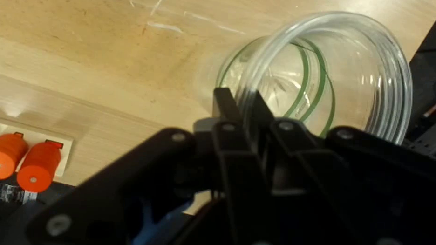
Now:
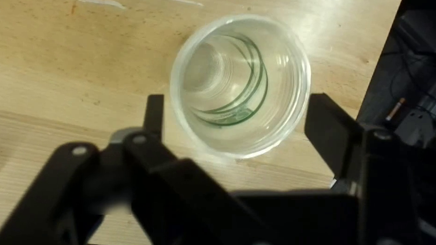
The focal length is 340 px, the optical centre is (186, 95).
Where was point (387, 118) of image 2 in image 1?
[425, 115]
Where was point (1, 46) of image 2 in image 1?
[89, 55]
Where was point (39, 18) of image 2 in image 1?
[118, 36]
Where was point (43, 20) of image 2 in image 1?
[120, 37]
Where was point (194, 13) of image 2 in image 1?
[237, 40]
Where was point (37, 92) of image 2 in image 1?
[110, 90]
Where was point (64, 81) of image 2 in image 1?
[131, 83]
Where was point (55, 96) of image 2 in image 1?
[123, 94]
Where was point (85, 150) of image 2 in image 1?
on the gripper
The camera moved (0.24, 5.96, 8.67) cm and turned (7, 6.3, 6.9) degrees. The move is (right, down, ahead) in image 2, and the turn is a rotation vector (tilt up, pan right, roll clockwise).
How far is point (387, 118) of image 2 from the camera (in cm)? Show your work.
In image 1: (425, 115)
Lens distortion: small
Without the rotation = (425, 115) rotated by (-7, -6.3, -6.9) degrees = (378, 129)
Shift in y = 129 - 118 = 11 px
Pixels from centre = 129 - 95 = 34 px
Depth = (focal length * move down - pixels from centre * move ahead) / shift = (340 * 5.96 - 34 * 8.67) / 11 = (2026.4 - 294.78) / 11 = 1731.62 / 11 = 157.4 cm
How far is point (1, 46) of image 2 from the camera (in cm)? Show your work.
In image 1: (89, 55)
Lens distortion: small
Without the rotation = (89, 55) rotated by (-7, -6.3, -6.9) degrees = (46, 111)
Shift in y = 111 - 46 = 65 px
Pixels from centre = 111 - 95 = 16 px
Depth = (focal length * move down - pixels from centre * move ahead) / shift = (340 * 5.96 - 16 * 8.67) / 65 = (2026.4 - 138.72) / 65 = 1887.68 / 65 = 29.0 cm
